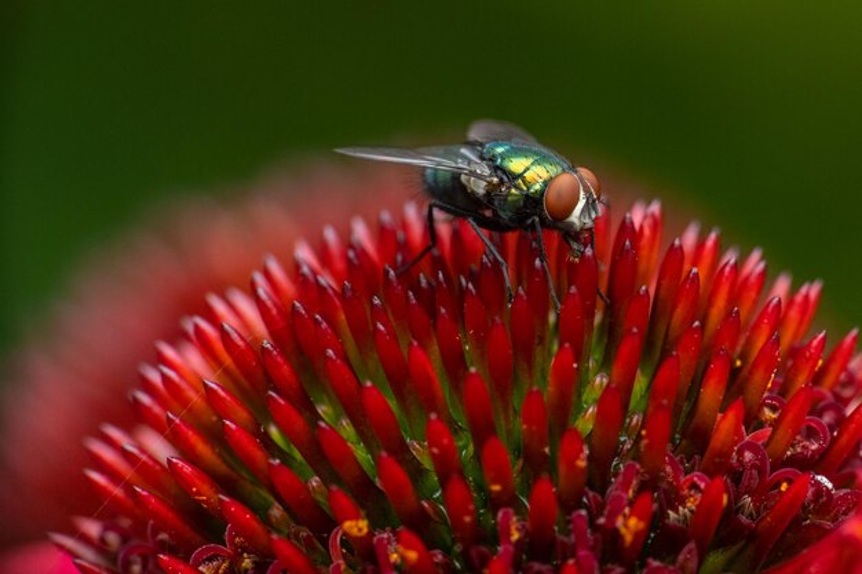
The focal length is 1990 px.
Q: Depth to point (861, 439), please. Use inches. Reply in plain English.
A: From the viewpoint of this photo, point (861, 439) is 2.8 inches away.
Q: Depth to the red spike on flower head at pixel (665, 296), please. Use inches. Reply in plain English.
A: From the viewpoint of this photo, the red spike on flower head at pixel (665, 296) is 2.9 inches away.
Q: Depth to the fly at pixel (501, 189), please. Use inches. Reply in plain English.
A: From the viewpoint of this photo, the fly at pixel (501, 189) is 2.9 inches away.
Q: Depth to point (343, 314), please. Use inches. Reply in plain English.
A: From the viewpoint of this photo, point (343, 314) is 2.9 inches away.
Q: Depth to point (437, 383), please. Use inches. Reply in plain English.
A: From the viewpoint of this photo, point (437, 383) is 2.7 inches away.
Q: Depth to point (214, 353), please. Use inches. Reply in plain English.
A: From the viewpoint of this photo, point (214, 353) is 3.0 inches away.
